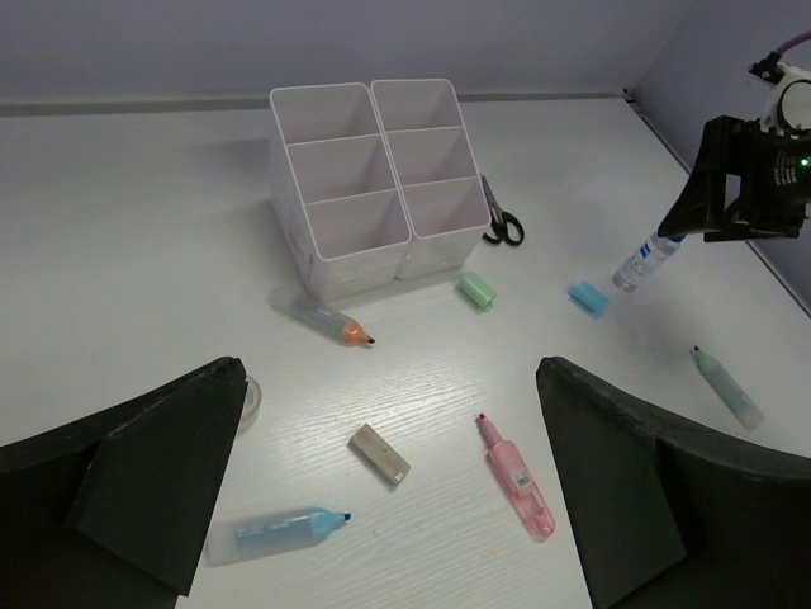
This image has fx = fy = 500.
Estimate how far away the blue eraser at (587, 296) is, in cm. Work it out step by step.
Real span ≈ 4.4 cm
Edge pixels: (573, 285), (604, 310)
Span in the image = √((604 - 573)² + (310 - 285)²) = 40 px
Depth = focal length × real span / span in the image = 500 × 4.4 / 40 = 55.0 cm
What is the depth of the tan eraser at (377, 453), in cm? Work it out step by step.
Real span ≈ 5.4 cm
Edge pixels: (356, 432), (402, 479)
Span in the image = √((402 - 356)² + (479 - 432)²) = 66 px
Depth = focal length × real span / span in the image = 500 × 5.4 / 66 = 40.9 cm
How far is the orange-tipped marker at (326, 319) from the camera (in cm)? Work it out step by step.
Real span ≈ 10.7 cm
Edge pixels: (273, 293), (373, 343)
Span in the image = √((373 - 273)² + (343 - 293)²) = 112 px
Depth = focal length × real span / span in the image = 500 × 10.7 / 112 = 47.8 cm
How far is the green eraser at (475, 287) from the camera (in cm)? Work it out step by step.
Real span ≈ 4.2 cm
Edge pixels: (463, 277), (492, 303)
Span in the image = √((492 - 463)² + (303 - 277)²) = 39 px
Depth = focal length × real span / span in the image = 500 × 4.2 / 39 = 53.8 cm
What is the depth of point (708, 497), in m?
0.066
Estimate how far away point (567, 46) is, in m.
0.763
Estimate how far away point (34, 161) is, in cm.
48.0
